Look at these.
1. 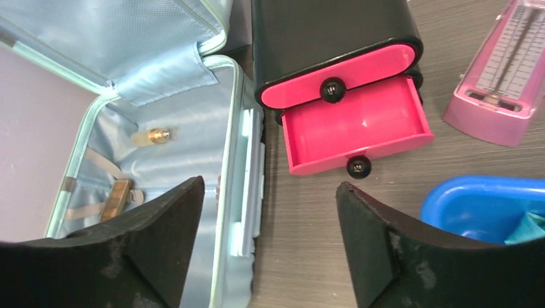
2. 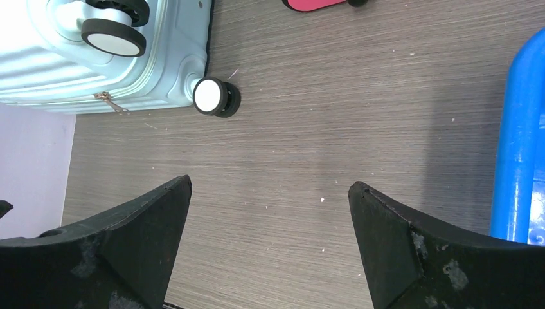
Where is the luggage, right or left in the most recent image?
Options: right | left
left
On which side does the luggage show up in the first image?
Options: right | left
left
